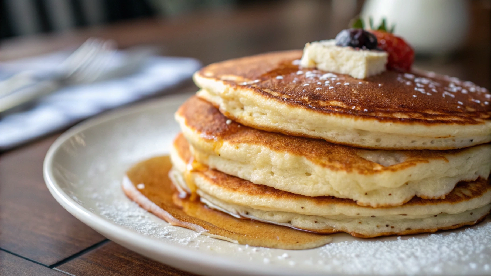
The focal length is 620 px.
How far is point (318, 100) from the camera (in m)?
0.208
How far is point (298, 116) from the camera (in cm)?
20.5
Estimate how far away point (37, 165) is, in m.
0.269
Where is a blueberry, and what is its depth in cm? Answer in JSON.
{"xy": [356, 38], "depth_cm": 23.6}
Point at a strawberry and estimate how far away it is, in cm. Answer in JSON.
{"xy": [395, 50], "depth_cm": 24.2}
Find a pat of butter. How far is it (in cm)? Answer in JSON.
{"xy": [343, 59], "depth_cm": 22.9}
